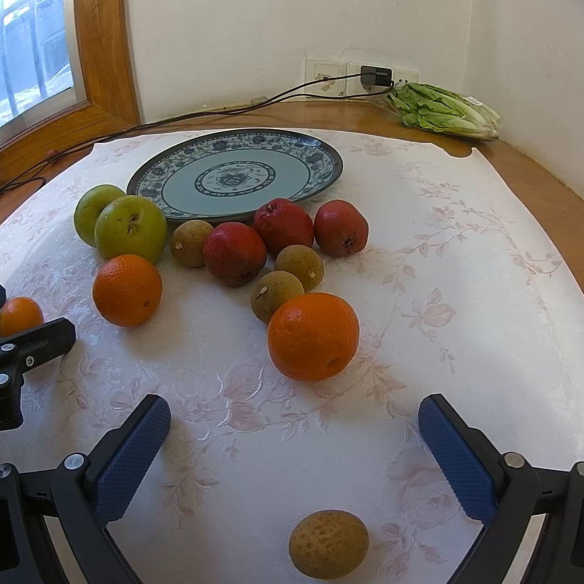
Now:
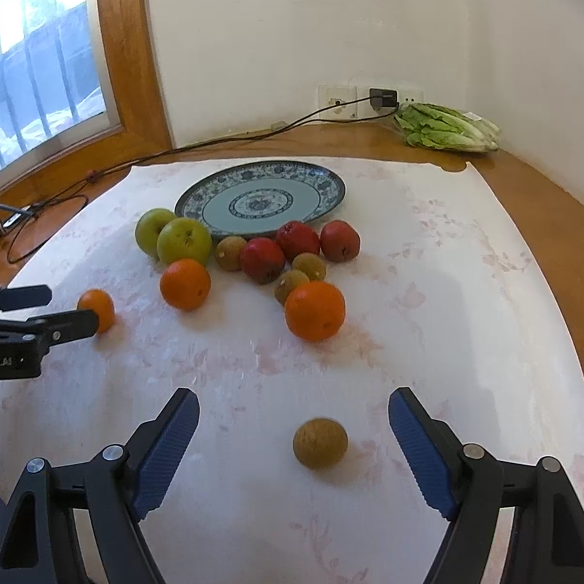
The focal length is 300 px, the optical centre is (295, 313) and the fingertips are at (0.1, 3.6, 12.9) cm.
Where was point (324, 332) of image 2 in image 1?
[328, 371]
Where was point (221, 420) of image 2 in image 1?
[181, 498]
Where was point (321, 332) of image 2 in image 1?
[324, 372]
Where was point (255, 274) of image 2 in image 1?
[224, 273]
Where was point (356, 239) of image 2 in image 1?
[363, 226]
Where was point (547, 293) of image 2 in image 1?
[582, 301]
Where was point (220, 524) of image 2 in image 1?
out of view
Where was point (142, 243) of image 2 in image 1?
[80, 230]
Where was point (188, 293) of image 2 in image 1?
[130, 303]
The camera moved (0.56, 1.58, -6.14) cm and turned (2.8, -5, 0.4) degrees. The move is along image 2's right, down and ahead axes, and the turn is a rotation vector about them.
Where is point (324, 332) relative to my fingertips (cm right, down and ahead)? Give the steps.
In image 1: (328, 371)
Lens distortion: small
Without the rotation = (328, 371) rotated by (-2.8, 5, -0.4) degrees = (356, 387)
Parallax in y = 387 − 332 = 55 px
Pixels from centre = 387 − 313 = 74 px
Depth = (focal length × move down − pixels from centre × move ahead) / parallax = (300 × 1.58 − 74 × (-6.14)) / 55 = (474 − (-454.36)) / 55 = 928.36 / 55 = 16.9 cm
Right of the camera = (x − centre x) × depth / focal length = (324 − 295) × 16.9 / 300 = 1.6 cm
Down from the camera = (y − centre y) × depth / focal length = (332 − 313) × 16.9 / 300 = 1.1 cm
Offset = (right, down, depth) − fingertips = (1.6, 1.1, 16.9) − (0.1, 3.6, 12.9) = (1.5, -2.5, 4.0) cm
Would the fingertips close on that exact spot? no
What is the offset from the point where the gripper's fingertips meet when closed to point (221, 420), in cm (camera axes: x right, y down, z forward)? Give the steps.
In image 1: (181, 498)
Lens distortion: too large to triangulate
Depth ≈ 15.2 cm
Right of the camera ≈ -4.0 cm
Down from the camera ≈ 5.8 cm
Offset = (right, down, depth) − fingertips = (-4.0, 5.8, 15.2) − (0.1, 3.6, 12.9) = (-4.1, 2.2, 2.3) cm
Would the fingertips close on that exact spot? no
